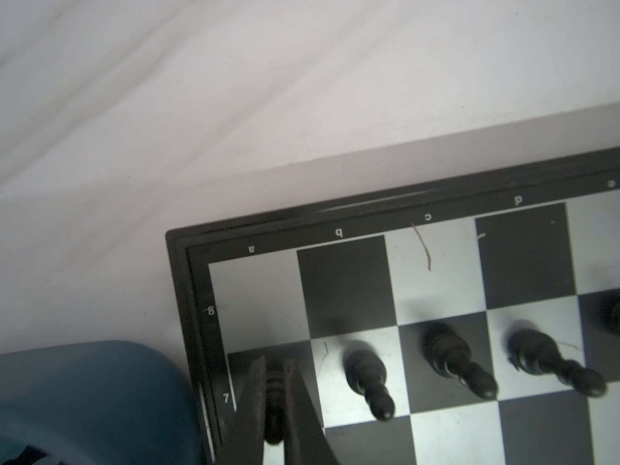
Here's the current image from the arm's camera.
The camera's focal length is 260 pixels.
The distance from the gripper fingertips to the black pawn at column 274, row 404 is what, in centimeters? It's 1.4 centimeters.
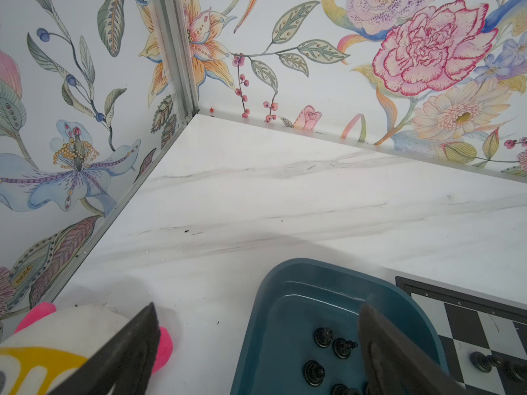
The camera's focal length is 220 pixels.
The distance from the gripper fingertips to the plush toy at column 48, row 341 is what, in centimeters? It's 18.5 centimeters.
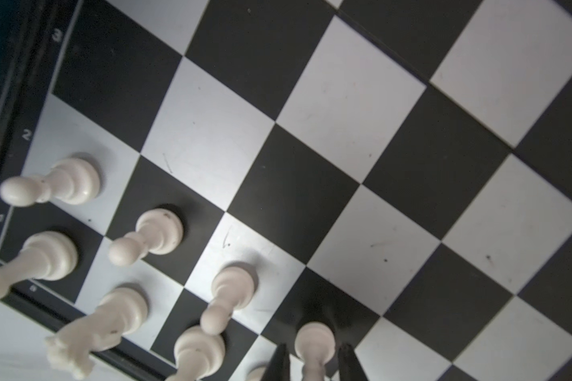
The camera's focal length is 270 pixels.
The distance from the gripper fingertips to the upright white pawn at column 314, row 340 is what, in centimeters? It's 0.8 centimeters.
